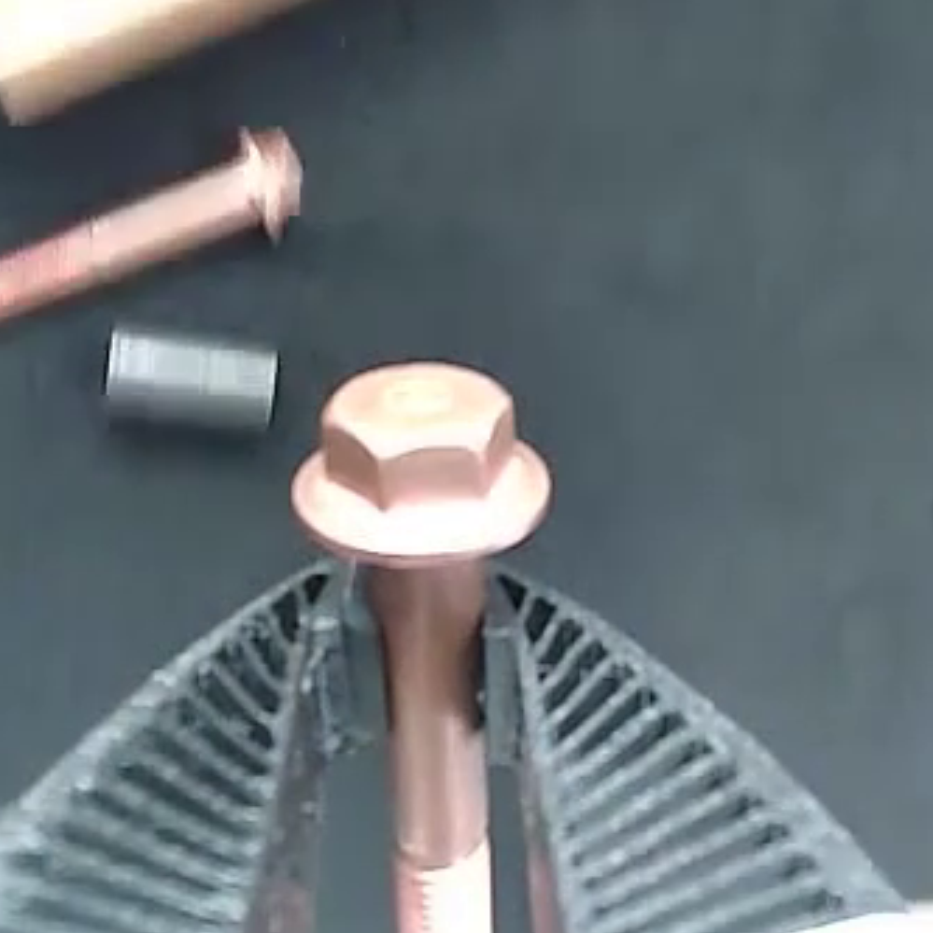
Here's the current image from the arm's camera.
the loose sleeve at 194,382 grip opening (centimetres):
2.0
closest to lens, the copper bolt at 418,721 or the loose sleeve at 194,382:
copper bolt
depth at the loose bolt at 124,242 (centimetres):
28.2
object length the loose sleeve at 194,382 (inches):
1.5
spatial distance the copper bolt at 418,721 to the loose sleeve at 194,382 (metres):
0.172
